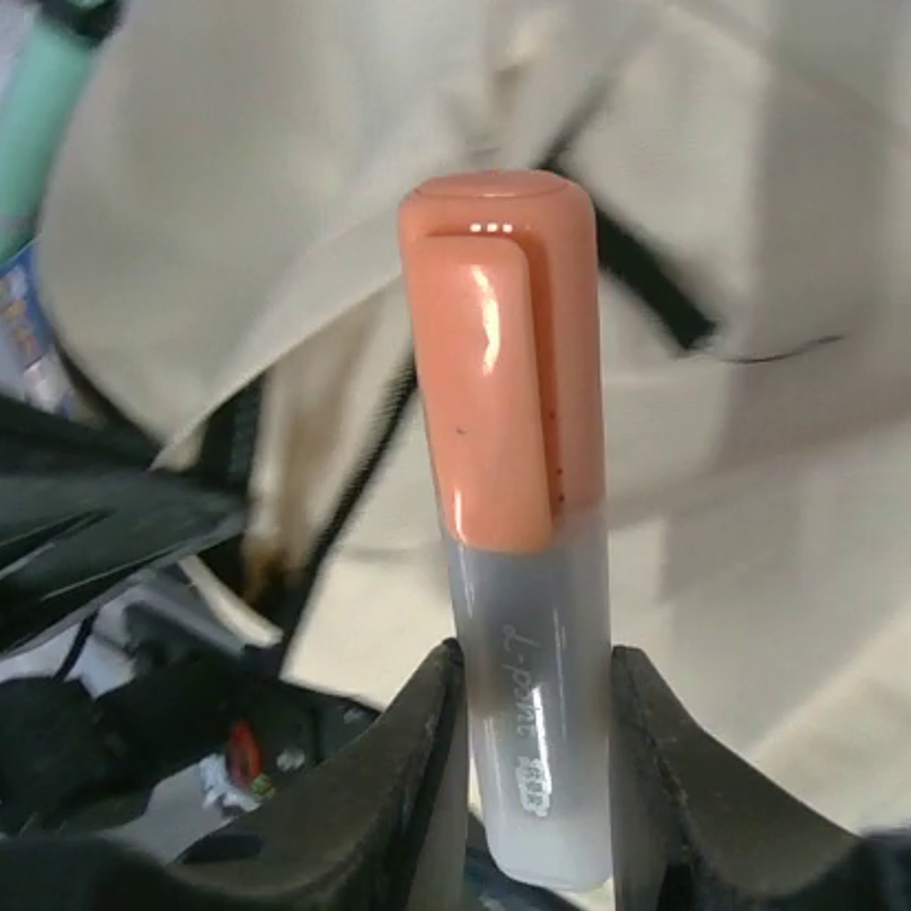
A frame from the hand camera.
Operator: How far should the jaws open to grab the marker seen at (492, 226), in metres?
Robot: 0.021 metres
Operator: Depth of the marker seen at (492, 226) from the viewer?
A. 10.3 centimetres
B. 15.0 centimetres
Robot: A
